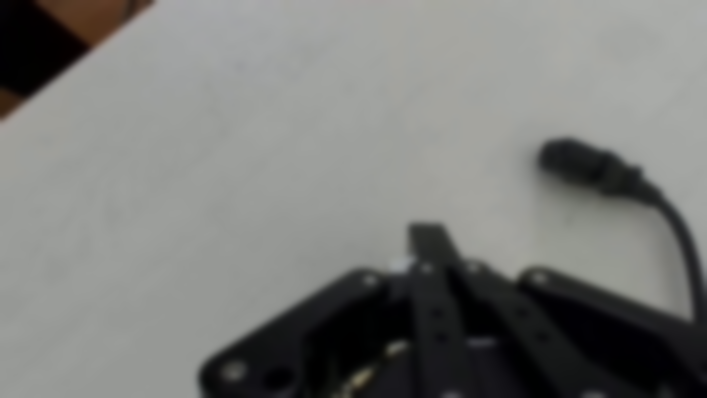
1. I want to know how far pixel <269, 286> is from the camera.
roughly 7.6 inches
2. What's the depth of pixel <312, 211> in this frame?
roughly 7.8 inches
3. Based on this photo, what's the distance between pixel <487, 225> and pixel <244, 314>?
roughly 5.0 inches
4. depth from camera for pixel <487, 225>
roughly 8.0 inches
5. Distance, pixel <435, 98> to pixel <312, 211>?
roughly 3.3 inches
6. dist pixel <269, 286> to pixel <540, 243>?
roughly 5.4 inches
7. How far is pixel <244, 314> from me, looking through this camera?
roughly 7.5 inches
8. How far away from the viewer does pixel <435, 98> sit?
roughly 8.1 inches
